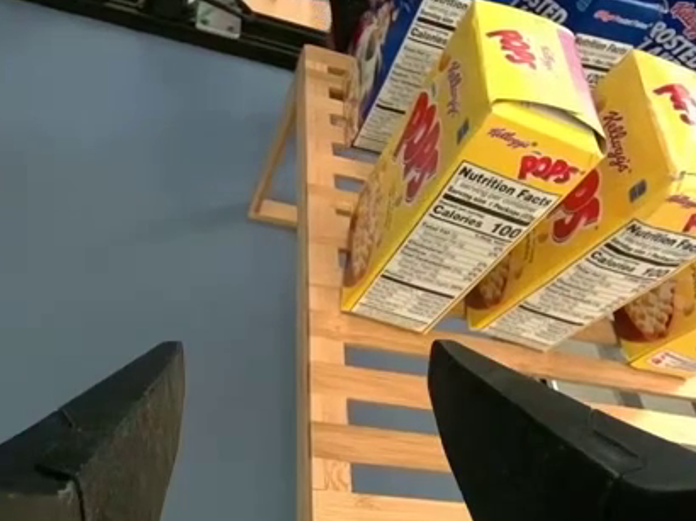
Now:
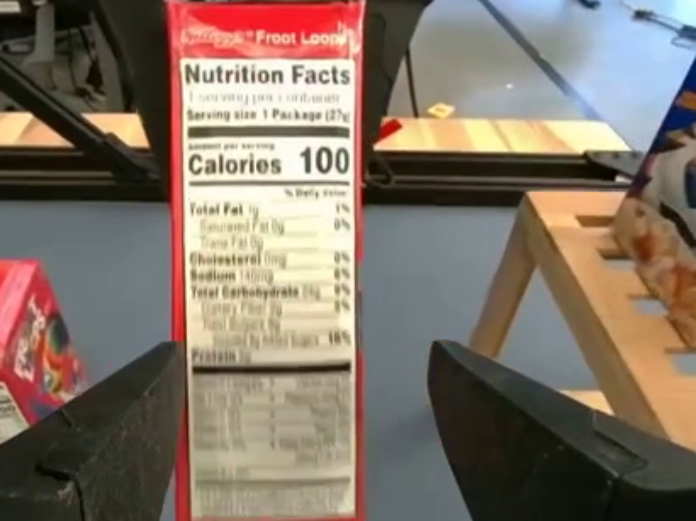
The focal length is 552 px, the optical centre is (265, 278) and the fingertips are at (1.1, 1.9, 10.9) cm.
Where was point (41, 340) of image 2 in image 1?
out of view
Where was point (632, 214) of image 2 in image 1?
[350, 65]
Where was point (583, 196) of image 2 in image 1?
[334, 55]
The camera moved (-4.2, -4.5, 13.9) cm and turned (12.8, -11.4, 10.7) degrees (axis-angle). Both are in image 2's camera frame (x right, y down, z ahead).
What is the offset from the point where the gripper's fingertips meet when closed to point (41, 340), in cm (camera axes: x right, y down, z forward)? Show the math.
Same point in image 1: out of view, so can't triangulate
Depth ≈ 29.9 cm
Right of the camera = (x - centre x) * depth / focal length = (41 - 265) * 29.9 / 552 = -12.1 cm
Down from the camera = (y - centre y) * depth / focal length = (340 - 278) * 29.9 / 552 = 3.4 cm
Offset = (right, down, depth) - fingertips = (-12.1, 3.4, 29.9) - (1.1, 1.9, 10.9) = (-13.2, 1.5, 19.0) cm
Would closing now pinch that exact spot? no
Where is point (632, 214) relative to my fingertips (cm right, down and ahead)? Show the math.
Same point in image 1: (350, 65)
Lens distortion: small
With the camera's turn undone = (350, 65) rotated by (-12.8, 11.4, -10.7) degrees = (428, 169)
Shift in x = 428 - 632 = -204 px
Pixels from centre = 428 - 265 = 163 px
Depth = (focal length * move right - pixels from centre * move ahead) / shift = (552 * (-4.2) - 163 * 13.9) / (-204) = (-2318.4 - 2265.7) / (-204) = -4584.1 / (-204) = 22.5 cm
Right of the camera ≈ 15.2 cm
Down from the camera ≈ -2.7 cm
Offset = (right, down, depth) - fingertips = (15.2, -2.7, 22.5) - (1.1, 1.9, 10.9) = (14.1, -4.6, 11.6) cm
Would closing now pinch that exact spot? no
